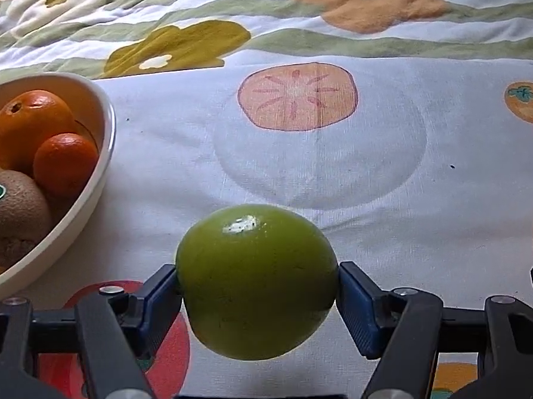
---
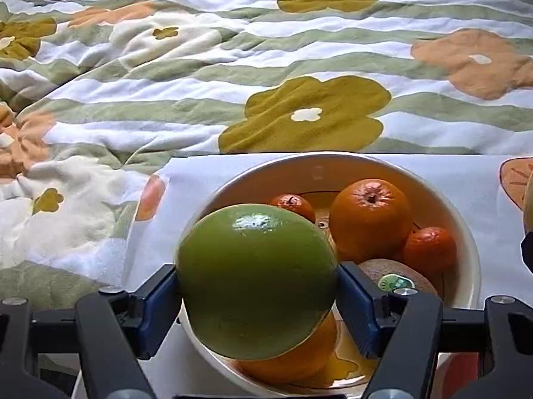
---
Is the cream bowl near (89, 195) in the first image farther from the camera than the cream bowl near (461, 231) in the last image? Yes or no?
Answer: No
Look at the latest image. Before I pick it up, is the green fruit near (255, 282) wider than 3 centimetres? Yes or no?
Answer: Yes
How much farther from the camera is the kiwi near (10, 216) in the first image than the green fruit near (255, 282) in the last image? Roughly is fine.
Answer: 7 centimetres
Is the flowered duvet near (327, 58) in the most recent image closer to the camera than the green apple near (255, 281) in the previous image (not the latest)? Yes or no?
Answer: No
